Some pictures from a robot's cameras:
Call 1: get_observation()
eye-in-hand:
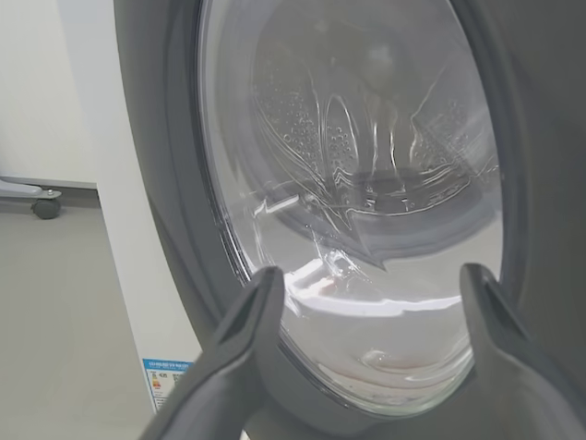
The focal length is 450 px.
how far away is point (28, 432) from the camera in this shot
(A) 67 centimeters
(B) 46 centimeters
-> (A) 67 centimeters
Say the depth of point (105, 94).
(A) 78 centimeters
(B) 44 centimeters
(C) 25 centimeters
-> (B) 44 centimeters
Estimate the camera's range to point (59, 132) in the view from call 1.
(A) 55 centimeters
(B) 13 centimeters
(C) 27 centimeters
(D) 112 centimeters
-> (D) 112 centimeters
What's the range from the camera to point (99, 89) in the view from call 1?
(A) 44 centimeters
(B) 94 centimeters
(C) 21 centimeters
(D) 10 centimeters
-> (A) 44 centimeters
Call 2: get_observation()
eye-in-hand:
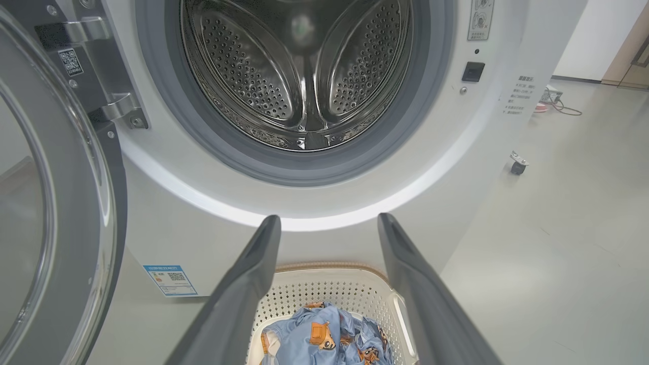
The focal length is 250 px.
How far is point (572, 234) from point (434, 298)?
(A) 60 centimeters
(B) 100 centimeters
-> (B) 100 centimeters
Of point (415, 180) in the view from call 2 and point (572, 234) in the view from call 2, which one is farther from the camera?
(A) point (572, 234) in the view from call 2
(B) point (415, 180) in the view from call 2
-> (A) point (572, 234) in the view from call 2
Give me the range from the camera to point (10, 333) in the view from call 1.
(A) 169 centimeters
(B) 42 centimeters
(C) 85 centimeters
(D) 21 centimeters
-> (C) 85 centimeters
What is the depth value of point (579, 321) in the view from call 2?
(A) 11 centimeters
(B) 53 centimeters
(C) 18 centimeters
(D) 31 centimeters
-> (B) 53 centimeters
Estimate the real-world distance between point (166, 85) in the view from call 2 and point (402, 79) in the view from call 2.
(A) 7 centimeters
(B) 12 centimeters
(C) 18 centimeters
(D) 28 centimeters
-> (D) 28 centimeters
